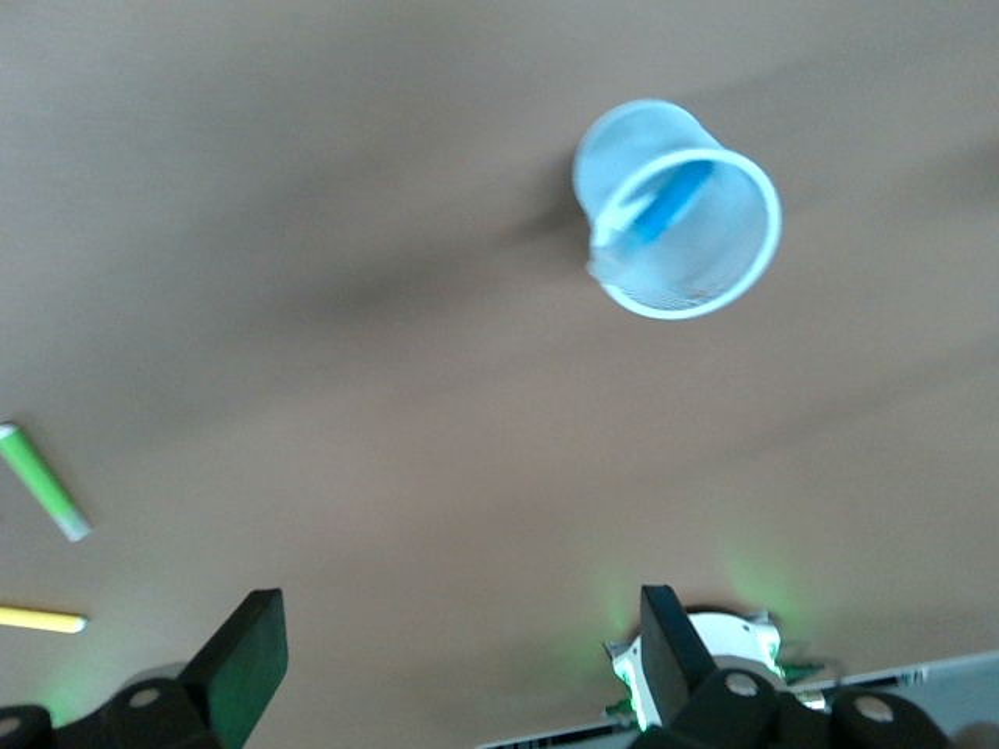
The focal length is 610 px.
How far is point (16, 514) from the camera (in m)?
0.54
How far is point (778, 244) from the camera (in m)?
0.40
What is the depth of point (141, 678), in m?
0.71
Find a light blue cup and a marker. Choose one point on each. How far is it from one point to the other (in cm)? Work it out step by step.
Light blue cup: pixel (681, 209), depth ≈ 37.5 cm
Marker: pixel (19, 451), depth ≈ 48.2 cm
Difference across the image ≈ 52.7 cm
Depth difference = 48.2 − 37.5 = 10.7 cm
Straight-line distance = √(difference across the image² + depth difference²) = √(52.7² + 10.7²) = 53.8 cm
